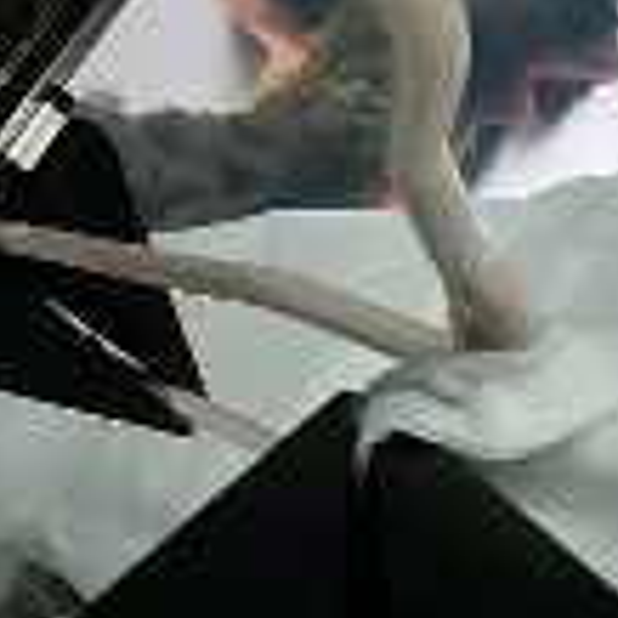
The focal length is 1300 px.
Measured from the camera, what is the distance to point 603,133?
46.8cm

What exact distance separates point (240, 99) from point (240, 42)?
2.3 cm

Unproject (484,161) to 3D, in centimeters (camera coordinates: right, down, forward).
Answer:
(6.5, -5.4, 47.4)

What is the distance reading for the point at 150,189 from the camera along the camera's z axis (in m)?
0.499

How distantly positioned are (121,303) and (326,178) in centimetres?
25.1

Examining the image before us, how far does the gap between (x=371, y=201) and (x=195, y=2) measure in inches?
4.36

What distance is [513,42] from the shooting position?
0.481 m

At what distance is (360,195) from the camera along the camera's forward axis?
1.573 ft

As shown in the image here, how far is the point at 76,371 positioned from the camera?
0.242 meters

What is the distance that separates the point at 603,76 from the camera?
47.2cm

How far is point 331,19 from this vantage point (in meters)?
0.498

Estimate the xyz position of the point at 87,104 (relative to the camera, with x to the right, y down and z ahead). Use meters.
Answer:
(-0.087, -0.080, 0.513)

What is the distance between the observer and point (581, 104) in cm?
47.1

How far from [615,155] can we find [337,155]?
0.335 feet

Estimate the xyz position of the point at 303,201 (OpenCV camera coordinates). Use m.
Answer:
(-0.002, -0.040, 0.485)

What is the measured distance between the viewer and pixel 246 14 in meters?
0.506

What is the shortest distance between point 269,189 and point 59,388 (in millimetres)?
256
